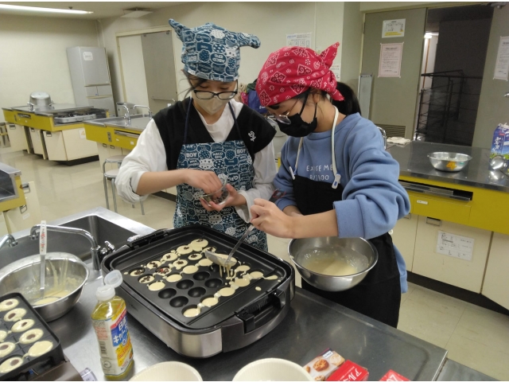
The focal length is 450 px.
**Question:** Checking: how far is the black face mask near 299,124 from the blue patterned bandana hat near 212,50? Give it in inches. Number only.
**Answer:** 13.5

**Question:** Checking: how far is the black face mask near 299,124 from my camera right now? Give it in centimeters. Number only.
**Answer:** 132.1

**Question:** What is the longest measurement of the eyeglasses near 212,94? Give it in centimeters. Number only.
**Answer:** 12.9

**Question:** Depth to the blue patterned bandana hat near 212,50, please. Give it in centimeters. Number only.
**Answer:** 135.1

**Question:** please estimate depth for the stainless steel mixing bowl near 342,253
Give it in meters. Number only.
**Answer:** 1.384

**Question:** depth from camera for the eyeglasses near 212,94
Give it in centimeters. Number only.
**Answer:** 142.4

